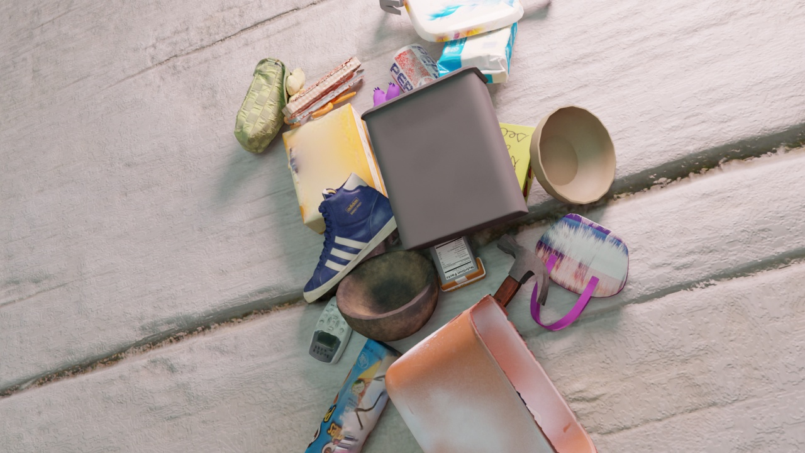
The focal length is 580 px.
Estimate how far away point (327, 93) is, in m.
1.045
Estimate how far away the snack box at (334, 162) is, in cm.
103.9
